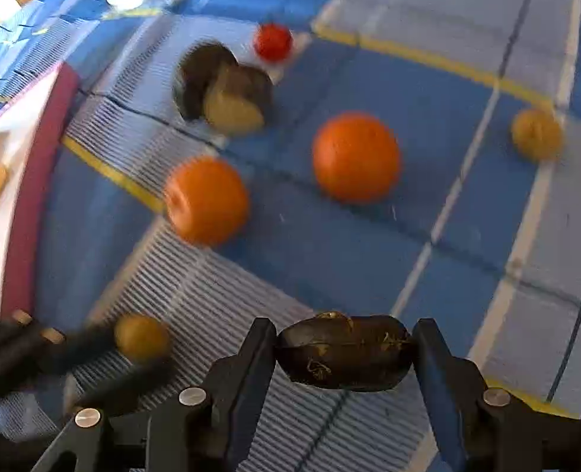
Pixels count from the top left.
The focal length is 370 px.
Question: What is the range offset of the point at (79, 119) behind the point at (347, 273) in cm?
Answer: about 10.7 centimeters

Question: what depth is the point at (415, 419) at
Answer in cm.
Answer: about 12.6 centimeters

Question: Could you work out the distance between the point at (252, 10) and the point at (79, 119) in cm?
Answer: about 17.1 centimeters

